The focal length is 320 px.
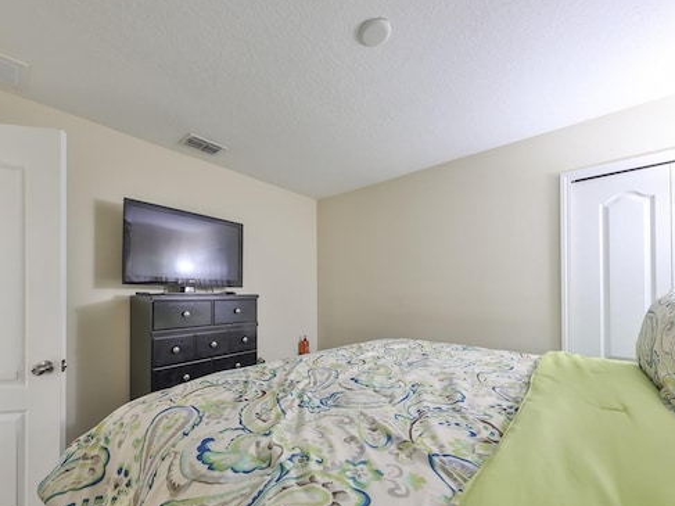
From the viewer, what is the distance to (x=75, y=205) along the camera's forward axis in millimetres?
2001

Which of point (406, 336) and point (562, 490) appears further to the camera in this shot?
point (406, 336)

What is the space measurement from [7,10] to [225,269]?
1.93 meters

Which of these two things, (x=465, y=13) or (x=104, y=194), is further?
(x=104, y=194)

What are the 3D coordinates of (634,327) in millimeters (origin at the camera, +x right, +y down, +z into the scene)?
(1839, 480, 2148)

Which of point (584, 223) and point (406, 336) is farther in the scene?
point (406, 336)

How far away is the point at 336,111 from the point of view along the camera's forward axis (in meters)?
2.09

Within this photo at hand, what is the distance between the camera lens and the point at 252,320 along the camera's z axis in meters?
2.57

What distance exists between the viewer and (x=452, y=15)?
1.45 m

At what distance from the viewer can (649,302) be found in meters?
2.11

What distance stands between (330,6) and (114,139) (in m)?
1.82

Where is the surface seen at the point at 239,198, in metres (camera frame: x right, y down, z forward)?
(-1.00, -0.53, 3.06)

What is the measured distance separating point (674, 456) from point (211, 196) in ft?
9.73

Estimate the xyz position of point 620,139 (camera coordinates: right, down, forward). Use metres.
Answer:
(1.80, -0.72, 2.25)

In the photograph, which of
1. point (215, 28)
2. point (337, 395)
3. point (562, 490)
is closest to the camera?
point (562, 490)

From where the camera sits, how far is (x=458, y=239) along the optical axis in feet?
9.24

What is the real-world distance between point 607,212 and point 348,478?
256 cm

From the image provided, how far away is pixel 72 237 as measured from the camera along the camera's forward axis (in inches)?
77.8

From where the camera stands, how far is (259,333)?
3.12 metres

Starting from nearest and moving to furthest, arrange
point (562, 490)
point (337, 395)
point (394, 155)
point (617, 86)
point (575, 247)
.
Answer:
point (562, 490), point (337, 395), point (617, 86), point (575, 247), point (394, 155)

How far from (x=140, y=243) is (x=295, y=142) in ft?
4.52

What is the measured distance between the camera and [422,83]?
1870mm

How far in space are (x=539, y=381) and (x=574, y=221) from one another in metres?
1.74
